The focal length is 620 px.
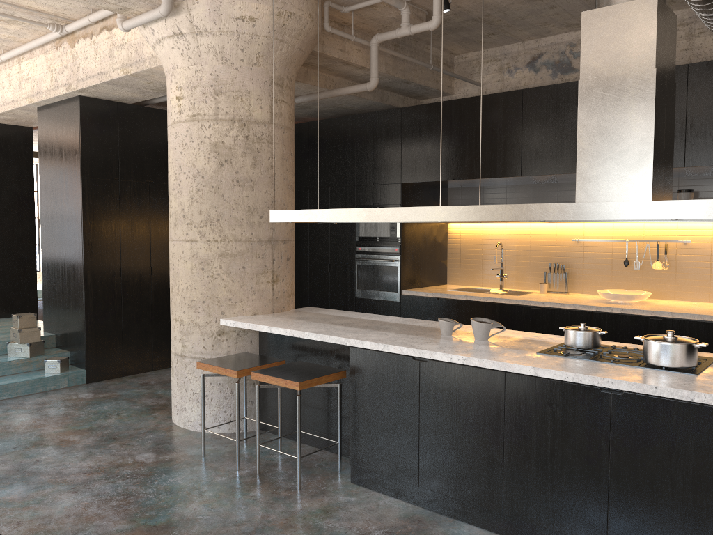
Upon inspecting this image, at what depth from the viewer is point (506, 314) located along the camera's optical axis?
6.24 metres

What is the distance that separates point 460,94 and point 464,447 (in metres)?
5.27

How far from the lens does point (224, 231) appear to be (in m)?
4.90

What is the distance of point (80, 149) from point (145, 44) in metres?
1.68

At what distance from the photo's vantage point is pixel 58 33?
6.03 meters

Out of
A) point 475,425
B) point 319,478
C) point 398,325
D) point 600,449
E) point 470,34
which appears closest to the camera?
point 600,449

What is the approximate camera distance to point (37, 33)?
6.37 metres

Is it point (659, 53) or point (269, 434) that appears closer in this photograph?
point (659, 53)

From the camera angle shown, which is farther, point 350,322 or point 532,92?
point 532,92

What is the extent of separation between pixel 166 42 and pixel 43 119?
112 inches

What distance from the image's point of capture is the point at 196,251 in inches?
195

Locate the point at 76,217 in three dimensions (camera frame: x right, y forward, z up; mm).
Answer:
(-2950, 6516, 525)

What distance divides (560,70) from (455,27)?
4.18 ft

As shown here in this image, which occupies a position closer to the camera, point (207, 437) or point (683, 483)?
point (683, 483)

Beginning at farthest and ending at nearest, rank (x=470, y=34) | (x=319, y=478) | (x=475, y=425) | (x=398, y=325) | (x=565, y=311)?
1. (x=470, y=34)
2. (x=565, y=311)
3. (x=398, y=325)
4. (x=319, y=478)
5. (x=475, y=425)

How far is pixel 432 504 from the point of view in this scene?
362 cm

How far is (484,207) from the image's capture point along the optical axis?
3.54 m

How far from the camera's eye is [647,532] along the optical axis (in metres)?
2.84

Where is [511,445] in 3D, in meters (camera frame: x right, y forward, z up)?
(0.82, 3.26, -0.94)

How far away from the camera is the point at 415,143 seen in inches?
270

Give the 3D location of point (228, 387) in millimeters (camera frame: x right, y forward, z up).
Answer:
(-1036, 4978, -968)

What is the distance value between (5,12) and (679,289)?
7001 millimetres

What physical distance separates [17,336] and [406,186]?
14.6 ft
